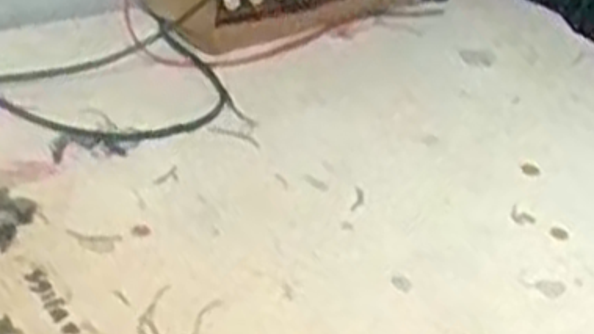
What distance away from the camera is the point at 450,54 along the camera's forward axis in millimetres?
735

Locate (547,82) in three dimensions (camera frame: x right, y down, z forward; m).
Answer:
(0.157, -0.053, 0.721)

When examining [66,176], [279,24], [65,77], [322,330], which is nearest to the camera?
[322,330]

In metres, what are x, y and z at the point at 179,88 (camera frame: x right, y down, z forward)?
(-0.066, -0.044, 0.647)

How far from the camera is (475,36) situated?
2.487 ft

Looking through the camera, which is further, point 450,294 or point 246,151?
point 246,151

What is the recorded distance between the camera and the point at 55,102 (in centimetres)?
61.8

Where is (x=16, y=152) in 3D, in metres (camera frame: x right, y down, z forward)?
(-0.141, -0.007, 0.584)

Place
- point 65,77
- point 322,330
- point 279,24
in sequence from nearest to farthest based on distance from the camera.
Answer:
point 322,330
point 65,77
point 279,24

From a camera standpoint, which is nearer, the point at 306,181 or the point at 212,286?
the point at 212,286

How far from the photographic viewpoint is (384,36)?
0.744 meters

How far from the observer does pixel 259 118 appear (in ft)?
2.111

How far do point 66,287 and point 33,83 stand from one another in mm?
162

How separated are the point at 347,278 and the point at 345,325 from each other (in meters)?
0.032

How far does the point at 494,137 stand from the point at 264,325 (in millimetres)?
213

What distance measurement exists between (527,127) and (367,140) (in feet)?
0.331

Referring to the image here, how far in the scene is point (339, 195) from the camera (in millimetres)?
593

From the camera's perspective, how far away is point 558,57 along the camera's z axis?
2.463 ft

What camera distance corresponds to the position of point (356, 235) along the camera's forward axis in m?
0.566

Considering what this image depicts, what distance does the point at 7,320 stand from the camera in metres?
0.491

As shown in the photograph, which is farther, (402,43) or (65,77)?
(402,43)

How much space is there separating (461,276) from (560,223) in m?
0.077

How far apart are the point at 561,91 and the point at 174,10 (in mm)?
243
